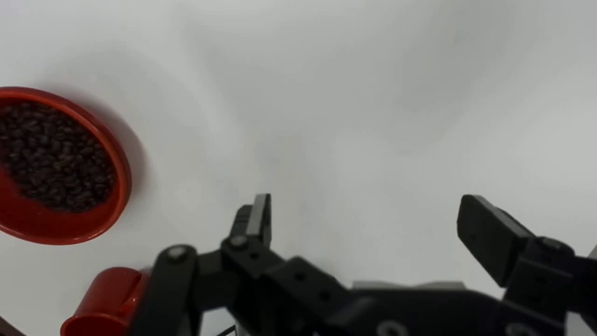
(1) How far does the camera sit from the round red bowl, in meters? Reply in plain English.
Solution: 0.336 m, roughly.
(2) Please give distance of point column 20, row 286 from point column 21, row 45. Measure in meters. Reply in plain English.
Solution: The distance is about 0.349 m.
